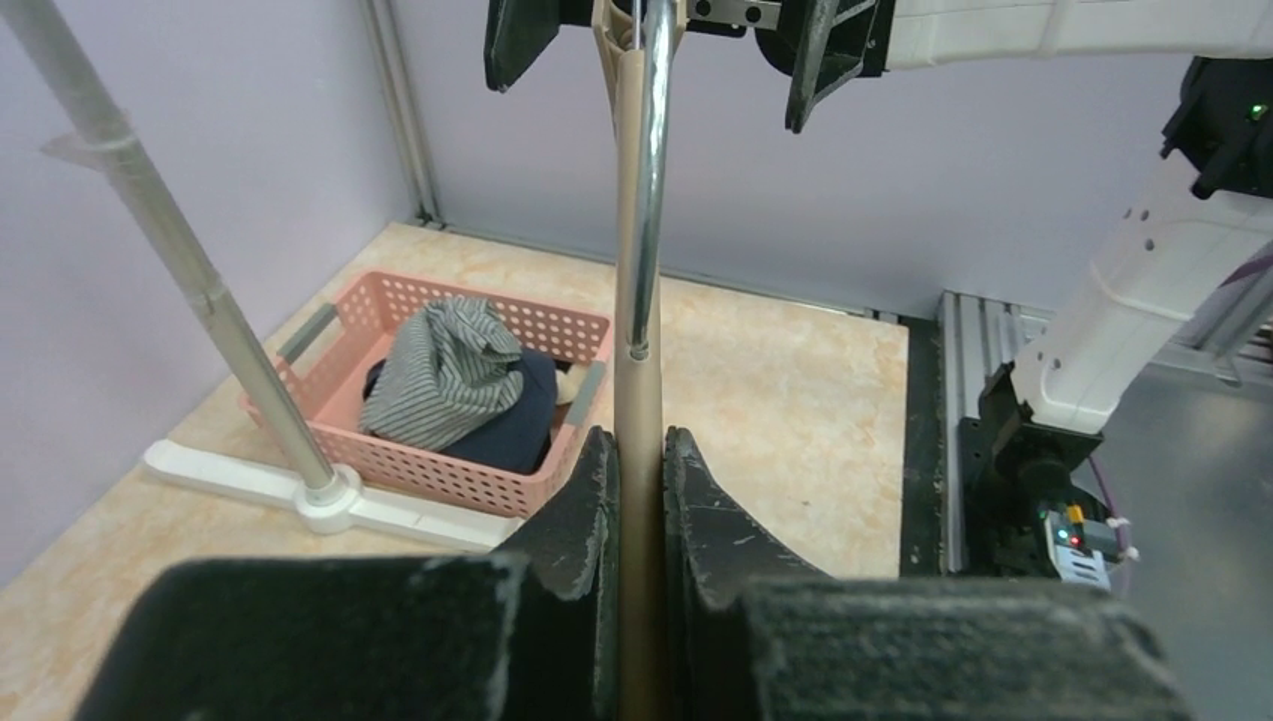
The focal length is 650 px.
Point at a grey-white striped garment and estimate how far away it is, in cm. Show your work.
Pixel: (448, 386)
Edges: (367, 432), (506, 327)
Span in the image = sqrt((506 - 367)^2 + (432 - 327)^2) = 174 px
Real span ≈ 14.9 cm
Depth = focal length * real span / span in the image = 650 * 14.9 / 174 = 55.7 cm
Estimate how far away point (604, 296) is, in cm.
80.4
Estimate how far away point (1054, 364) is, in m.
0.465
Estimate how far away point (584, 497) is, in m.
0.101
